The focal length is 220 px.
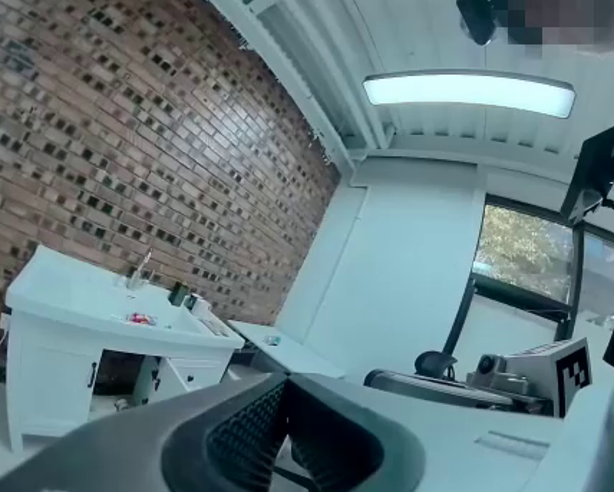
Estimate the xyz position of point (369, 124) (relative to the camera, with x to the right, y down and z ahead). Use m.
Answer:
(0.560, -1.084, 1.801)

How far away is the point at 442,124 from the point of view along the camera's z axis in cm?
171.3

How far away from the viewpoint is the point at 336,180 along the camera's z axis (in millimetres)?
2313

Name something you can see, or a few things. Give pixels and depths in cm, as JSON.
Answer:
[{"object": "vanity", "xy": [102, 339], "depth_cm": 52.4}]

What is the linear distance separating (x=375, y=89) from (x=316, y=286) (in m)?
1.598

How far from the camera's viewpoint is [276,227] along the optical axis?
175.8 centimetres

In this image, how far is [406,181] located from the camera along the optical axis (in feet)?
6.448

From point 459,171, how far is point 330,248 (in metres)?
1.393

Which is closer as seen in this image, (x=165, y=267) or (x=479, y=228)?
(x=165, y=267)

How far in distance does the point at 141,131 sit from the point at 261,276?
1309 millimetres

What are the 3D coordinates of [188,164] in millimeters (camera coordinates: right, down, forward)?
(-657, -478, 1099)

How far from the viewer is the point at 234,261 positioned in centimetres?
150.0

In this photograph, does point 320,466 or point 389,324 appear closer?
point 320,466

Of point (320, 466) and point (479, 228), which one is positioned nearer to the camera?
point (320, 466)

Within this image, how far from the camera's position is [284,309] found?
2020 millimetres

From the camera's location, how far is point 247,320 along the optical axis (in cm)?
171.9

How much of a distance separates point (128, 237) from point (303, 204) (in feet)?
4.623

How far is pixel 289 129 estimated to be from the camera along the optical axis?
5.365 feet
